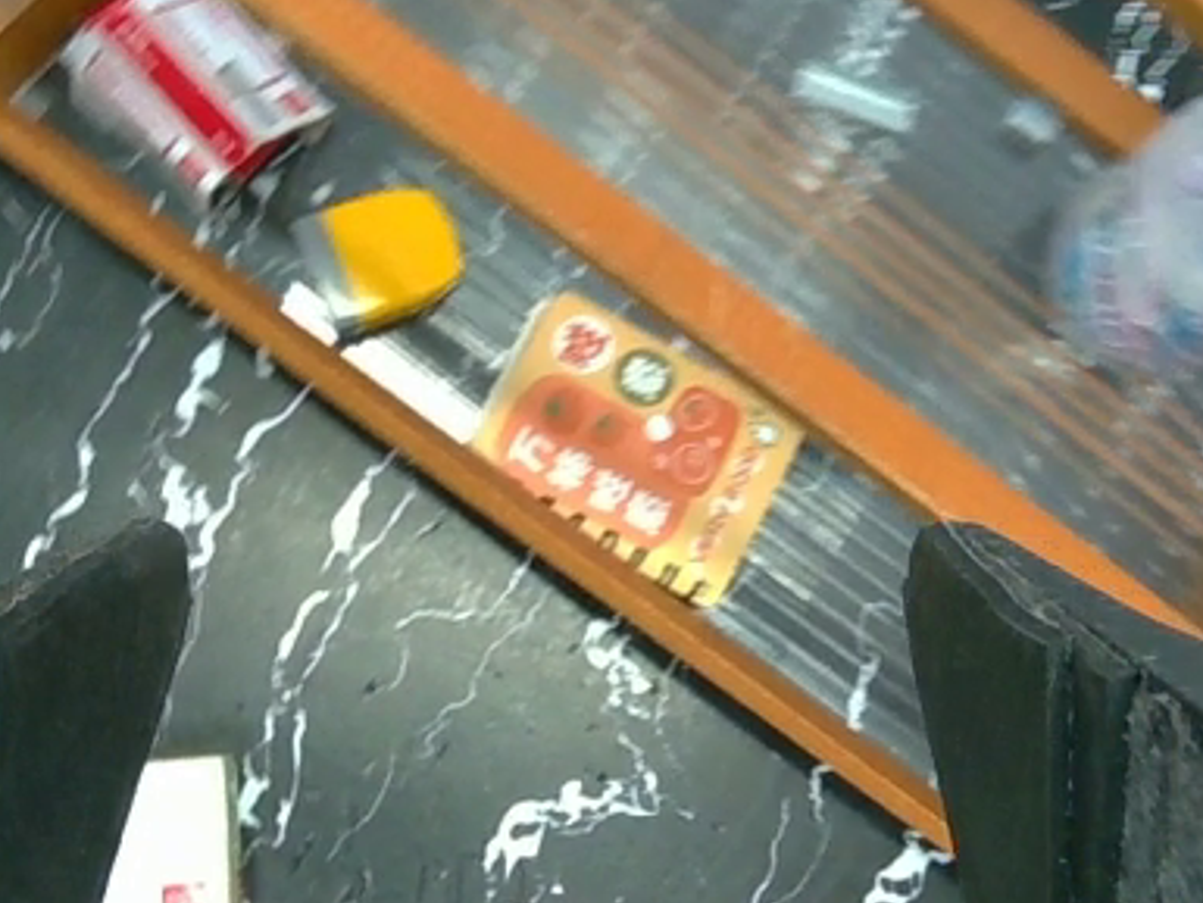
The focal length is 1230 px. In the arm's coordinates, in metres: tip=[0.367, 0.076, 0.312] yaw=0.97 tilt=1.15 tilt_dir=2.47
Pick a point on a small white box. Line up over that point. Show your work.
Small white box: pixel (176, 882)
Where the gripper would land: (423, 666)
Gap right in the picture: about -0.073 m
Gap up in the picture: about -0.066 m
Picture right, in the arm's axes = (cos(yaw), sin(yaw)) = (cos(0.97), sin(0.97)) = (0.565, 0.825)
Picture up, in the arm's axes = (-sin(yaw), cos(yaw)) = (-0.825, 0.565)
Move = gap right * picture right + gap up * picture up = -0.073 * (0.565, 0.825) + (-0.066) * (-0.825, 0.565) = (0.013, -0.098) m
Target = tip + move = (0.367, 0.076) + (0.013, -0.098) = (0.380, -0.022) m
Length of the move = sqrt(0.013^2 + (-0.098)^2) = 0.099 m
Already lined up (within 0.02 m)? 0.099 >= 0.02, so no
